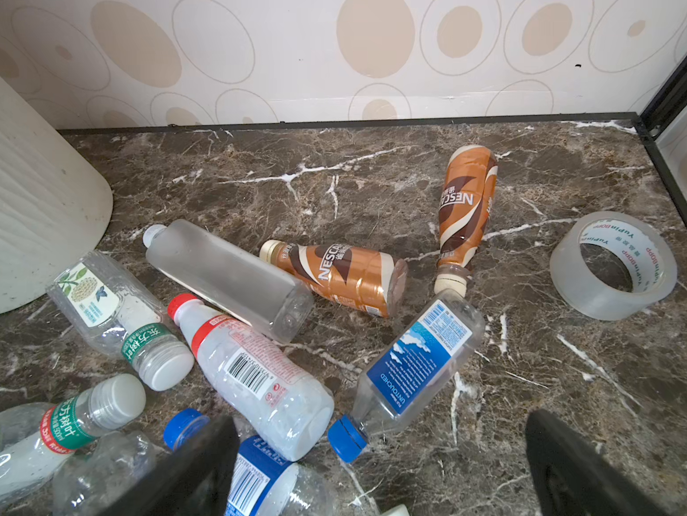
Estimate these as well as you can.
> In the camera's image, would moving the brown bottle at 357,276 straight to the left head it toward the red cap at 182,298?
(A) no
(B) yes
B
> If you crop this photo from the bottom edge upward, is the blue-capped bottle at 410,372 the last of the two to be cut away, compared with the brown bottle at 357,276?
(A) yes
(B) no
B
> Shove the blue-capped bottle at 410,372 away from the red cap at 182,298: does it go right or left in this picture?
(A) right
(B) left
A
> If you index the photo as a matrix with rows counted from the top, does the blue-capped bottle at 410,372 sit in an earlier row than the brown bottle at 357,276?
(A) yes
(B) no
B
